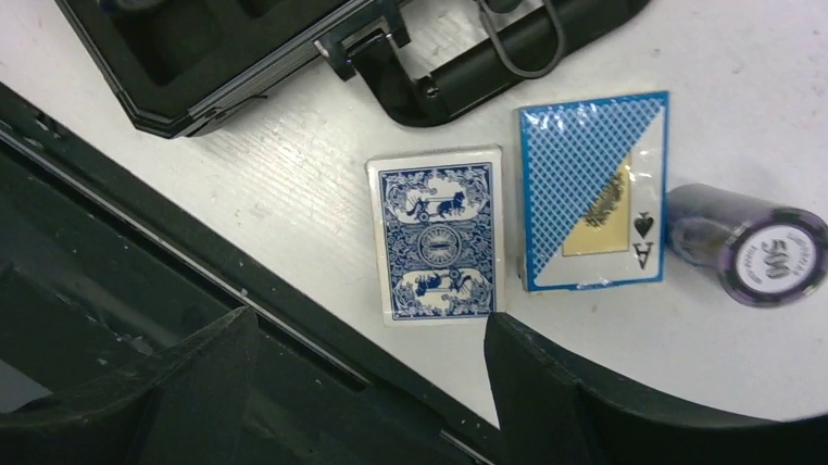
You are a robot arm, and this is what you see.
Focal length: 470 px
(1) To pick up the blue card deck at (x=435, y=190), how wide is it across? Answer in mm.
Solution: 63
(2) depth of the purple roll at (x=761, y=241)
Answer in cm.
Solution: 17
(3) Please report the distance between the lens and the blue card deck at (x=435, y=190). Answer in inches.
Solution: 9
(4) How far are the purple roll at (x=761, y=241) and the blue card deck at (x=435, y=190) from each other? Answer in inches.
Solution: 5
